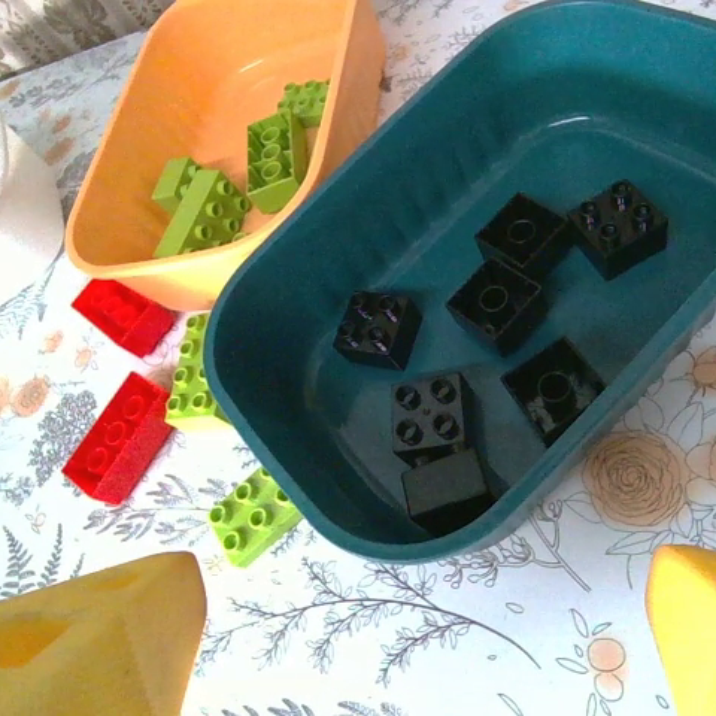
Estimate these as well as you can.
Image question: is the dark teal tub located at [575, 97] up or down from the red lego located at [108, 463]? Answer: up
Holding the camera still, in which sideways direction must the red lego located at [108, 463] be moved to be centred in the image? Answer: right
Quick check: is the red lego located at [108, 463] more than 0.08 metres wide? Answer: no
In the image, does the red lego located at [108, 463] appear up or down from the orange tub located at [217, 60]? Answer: down
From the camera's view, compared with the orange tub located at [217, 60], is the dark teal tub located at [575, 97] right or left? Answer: right
